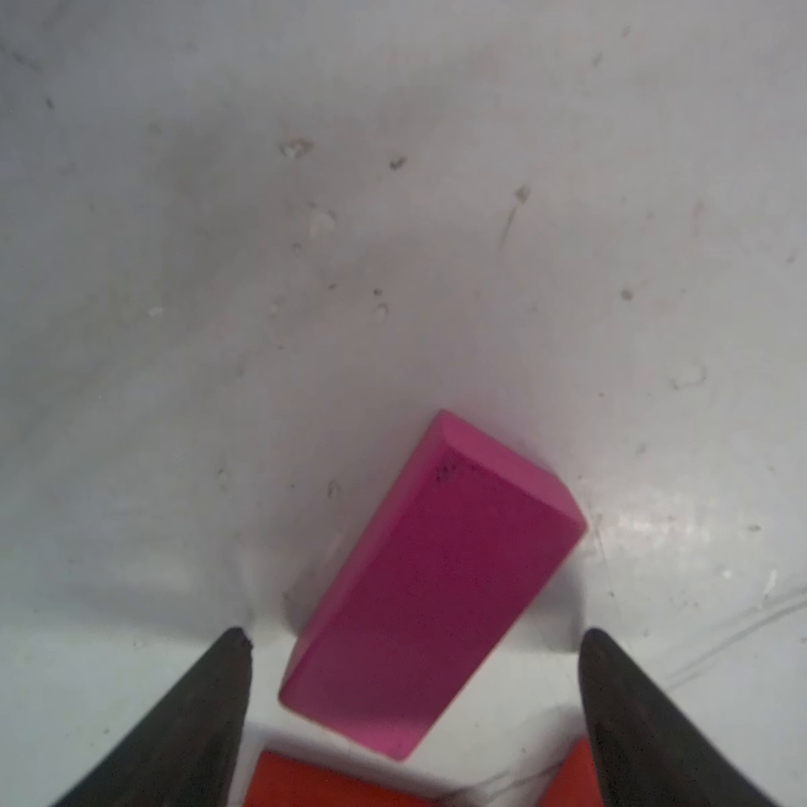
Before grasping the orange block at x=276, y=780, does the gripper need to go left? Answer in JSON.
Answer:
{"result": true}
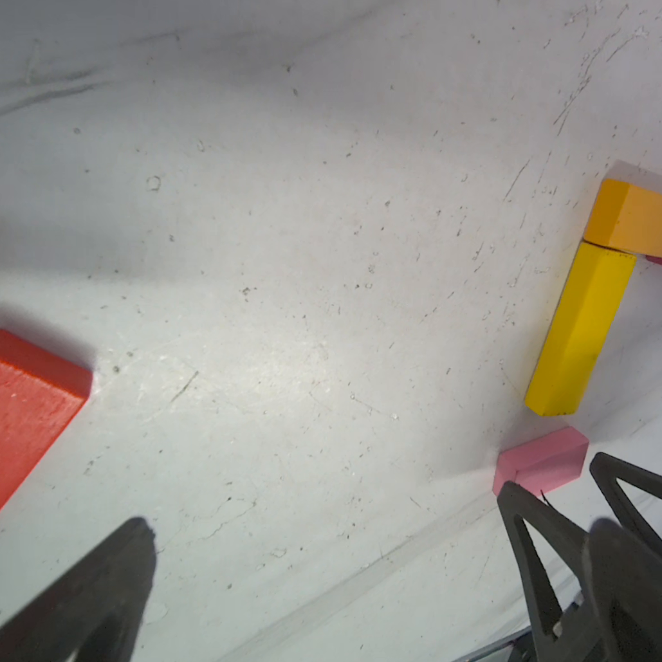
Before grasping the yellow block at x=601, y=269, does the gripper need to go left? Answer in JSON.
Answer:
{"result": false}
